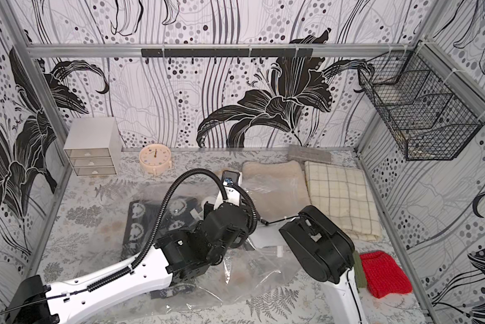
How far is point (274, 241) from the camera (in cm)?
69.0
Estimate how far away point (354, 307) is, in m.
0.615
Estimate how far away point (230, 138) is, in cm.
124.0
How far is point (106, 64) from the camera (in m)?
0.986
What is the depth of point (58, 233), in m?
1.001
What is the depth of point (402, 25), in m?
0.902
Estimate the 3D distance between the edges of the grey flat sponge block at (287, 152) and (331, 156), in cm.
16.9
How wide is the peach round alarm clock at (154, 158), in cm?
12.4
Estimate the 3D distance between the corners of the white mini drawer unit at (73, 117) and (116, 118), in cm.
16.3
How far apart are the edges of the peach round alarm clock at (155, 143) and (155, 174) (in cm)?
13.8
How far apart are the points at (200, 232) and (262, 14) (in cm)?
67.9
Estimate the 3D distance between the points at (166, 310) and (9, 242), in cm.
50.6
